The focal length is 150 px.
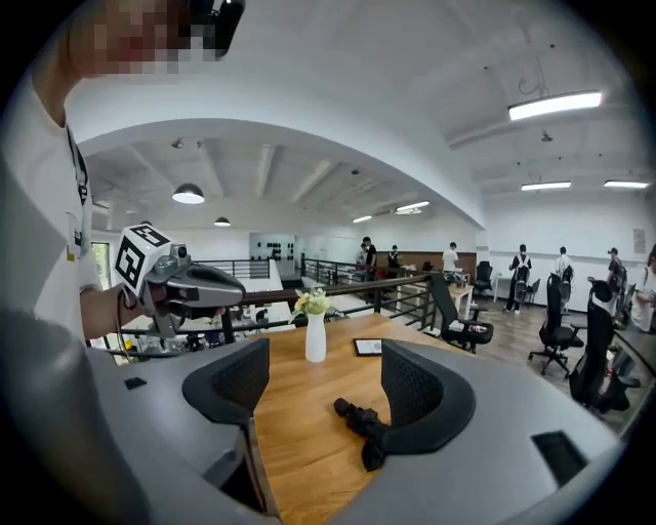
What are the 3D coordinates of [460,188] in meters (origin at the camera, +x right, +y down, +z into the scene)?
(2.873, -1.653, 2.569)

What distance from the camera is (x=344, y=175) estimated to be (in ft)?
14.036

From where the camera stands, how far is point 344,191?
5307mm

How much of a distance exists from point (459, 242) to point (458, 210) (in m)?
3.054

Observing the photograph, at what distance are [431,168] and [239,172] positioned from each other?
490.5cm

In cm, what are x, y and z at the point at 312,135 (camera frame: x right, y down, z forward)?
(-13.2, -106.4, 107.1)

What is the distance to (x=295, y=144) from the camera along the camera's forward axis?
1163 mm

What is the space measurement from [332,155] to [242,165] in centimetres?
375.7

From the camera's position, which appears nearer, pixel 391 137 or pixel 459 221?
pixel 391 137

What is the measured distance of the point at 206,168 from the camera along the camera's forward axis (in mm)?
3352

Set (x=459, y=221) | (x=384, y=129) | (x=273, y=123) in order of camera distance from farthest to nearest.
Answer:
(x=459, y=221)
(x=384, y=129)
(x=273, y=123)

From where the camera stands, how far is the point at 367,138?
1.303 meters

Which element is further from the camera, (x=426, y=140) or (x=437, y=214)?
(x=437, y=214)

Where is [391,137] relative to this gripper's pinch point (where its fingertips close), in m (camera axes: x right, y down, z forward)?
(0.753, -1.553, 1.366)

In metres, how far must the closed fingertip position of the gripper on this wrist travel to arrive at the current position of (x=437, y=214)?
7.123

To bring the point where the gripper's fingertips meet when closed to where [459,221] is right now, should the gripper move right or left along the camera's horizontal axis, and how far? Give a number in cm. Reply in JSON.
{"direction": "right", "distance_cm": 488.1}

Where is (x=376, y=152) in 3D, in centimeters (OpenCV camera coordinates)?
(50.0, -115.5, 136.4)

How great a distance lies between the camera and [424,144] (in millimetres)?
1848

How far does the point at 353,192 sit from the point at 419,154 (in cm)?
344.3

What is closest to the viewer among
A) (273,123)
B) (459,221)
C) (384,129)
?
(273,123)

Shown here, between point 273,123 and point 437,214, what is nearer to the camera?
point 273,123

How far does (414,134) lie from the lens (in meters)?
1.718

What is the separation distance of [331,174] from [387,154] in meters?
3.206

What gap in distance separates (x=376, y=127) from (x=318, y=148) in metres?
0.791

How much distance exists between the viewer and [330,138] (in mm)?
1120

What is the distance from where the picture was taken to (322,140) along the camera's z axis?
114.4 cm
